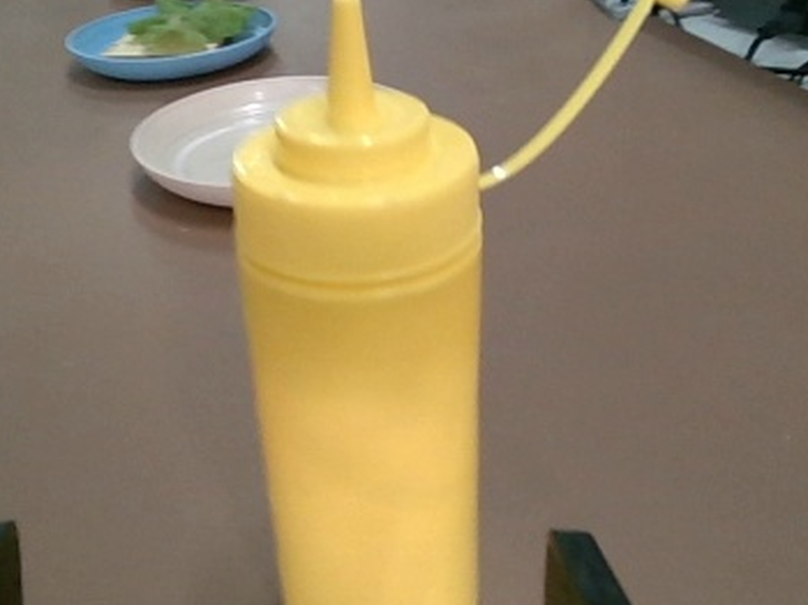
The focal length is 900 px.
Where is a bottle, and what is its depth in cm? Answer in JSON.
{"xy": [356, 197], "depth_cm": 19.4}
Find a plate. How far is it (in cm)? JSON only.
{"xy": [188, 144], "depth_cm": 63.8}
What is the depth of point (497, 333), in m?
0.424
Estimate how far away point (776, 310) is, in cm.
42.8
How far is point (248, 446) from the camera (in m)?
0.366
